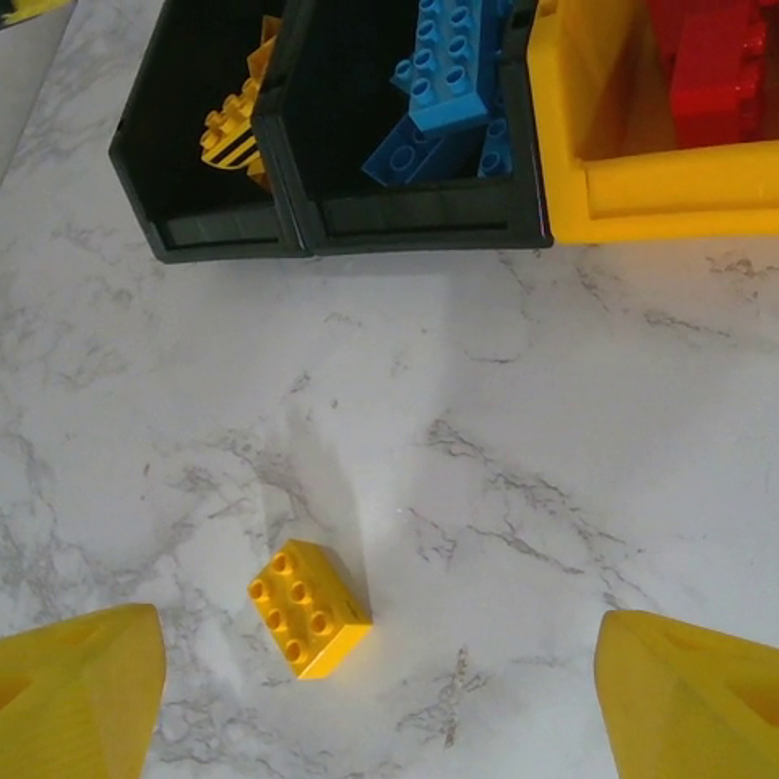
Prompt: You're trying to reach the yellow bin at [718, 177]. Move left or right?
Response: right

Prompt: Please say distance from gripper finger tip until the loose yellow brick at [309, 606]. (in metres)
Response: approximately 0.175 m

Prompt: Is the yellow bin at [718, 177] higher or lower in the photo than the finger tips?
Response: higher

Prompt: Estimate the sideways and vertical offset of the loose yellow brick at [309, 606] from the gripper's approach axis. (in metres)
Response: 0.029 m left, then 0.114 m down

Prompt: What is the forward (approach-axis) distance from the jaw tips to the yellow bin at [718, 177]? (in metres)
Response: approximately 0.143 m

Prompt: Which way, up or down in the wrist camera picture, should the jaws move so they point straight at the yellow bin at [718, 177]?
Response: up

